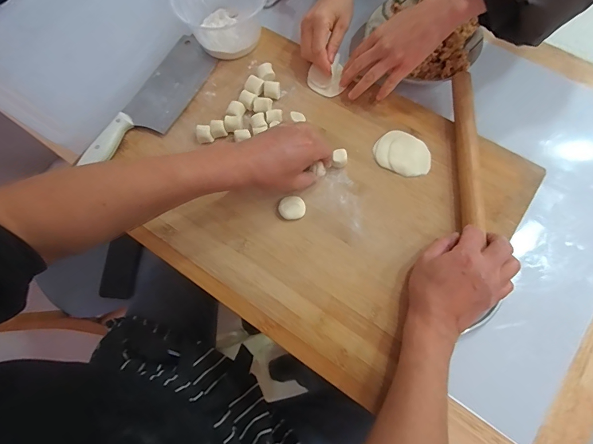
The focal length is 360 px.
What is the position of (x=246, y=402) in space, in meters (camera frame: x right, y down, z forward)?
(-0.080, 0.286, 0.566)

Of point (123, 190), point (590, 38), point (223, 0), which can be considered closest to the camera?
point (123, 190)

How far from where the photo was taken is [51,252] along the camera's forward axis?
0.342 meters

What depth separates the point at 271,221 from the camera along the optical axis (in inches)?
18.81

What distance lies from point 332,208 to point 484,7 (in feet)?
1.004

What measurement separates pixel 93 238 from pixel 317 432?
442mm

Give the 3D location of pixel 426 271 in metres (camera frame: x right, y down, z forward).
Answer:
(0.147, 0.056, 0.406)

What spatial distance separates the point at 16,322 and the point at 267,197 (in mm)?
650

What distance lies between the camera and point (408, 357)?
14.89 inches

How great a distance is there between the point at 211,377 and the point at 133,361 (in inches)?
4.68

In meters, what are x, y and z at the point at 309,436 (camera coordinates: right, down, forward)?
(0.020, 0.336, 0.561)

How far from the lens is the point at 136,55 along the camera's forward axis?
1.792 feet

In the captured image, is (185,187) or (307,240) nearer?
(185,187)

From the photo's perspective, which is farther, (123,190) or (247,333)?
(247,333)

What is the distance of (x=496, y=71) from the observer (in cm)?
55.7

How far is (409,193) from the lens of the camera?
483 millimetres

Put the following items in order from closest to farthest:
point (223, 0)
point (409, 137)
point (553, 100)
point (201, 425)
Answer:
point (201, 425) → point (409, 137) → point (553, 100) → point (223, 0)

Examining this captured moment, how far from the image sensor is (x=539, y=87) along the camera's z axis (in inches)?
21.68

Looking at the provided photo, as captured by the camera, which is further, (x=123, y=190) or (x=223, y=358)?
(x=223, y=358)

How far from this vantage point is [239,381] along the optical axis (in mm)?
579

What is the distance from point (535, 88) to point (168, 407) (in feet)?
2.264

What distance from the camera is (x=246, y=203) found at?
0.487 metres

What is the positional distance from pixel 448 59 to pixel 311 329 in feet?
1.437
